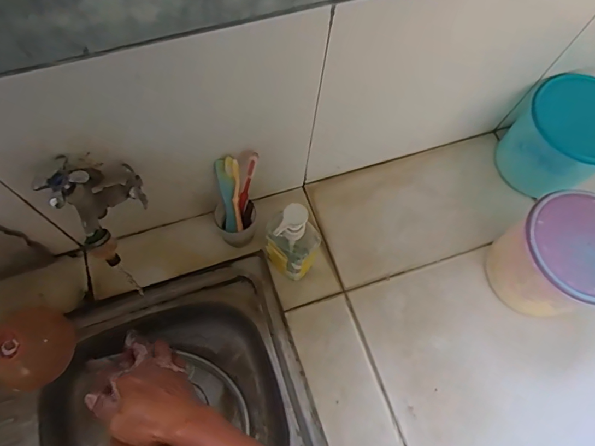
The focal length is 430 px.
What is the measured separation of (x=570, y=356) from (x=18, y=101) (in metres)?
0.812

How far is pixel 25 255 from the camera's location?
2.019ft

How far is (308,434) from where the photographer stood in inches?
24.46

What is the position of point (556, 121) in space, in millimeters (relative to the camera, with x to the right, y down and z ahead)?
(407, -160, 689)

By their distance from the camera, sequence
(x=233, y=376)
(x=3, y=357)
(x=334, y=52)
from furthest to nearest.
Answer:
1. (x=233, y=376)
2. (x=334, y=52)
3. (x=3, y=357)

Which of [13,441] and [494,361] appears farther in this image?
[494,361]

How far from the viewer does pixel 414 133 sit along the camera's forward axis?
824 millimetres

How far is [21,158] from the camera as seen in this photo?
0.470m

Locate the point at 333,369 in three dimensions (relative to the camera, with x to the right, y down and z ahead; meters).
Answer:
(0.055, 0.226, 0.664)

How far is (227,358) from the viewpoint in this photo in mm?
758

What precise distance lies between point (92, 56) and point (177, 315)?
1.492ft

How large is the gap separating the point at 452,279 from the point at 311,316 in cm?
24.6

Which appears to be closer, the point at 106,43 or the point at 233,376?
the point at 106,43

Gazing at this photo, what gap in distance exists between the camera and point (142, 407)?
0.471 m

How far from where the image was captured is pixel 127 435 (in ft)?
1.523

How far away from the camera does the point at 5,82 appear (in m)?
0.358

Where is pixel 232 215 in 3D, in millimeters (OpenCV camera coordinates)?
(-102, -12, 663)

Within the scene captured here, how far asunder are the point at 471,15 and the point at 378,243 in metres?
0.416

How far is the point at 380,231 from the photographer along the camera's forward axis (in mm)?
749

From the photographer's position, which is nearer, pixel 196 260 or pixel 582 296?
pixel 582 296

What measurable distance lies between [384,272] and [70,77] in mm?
536

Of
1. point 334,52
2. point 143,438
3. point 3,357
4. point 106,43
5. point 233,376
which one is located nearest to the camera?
point 106,43

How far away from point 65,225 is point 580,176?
2.786 feet
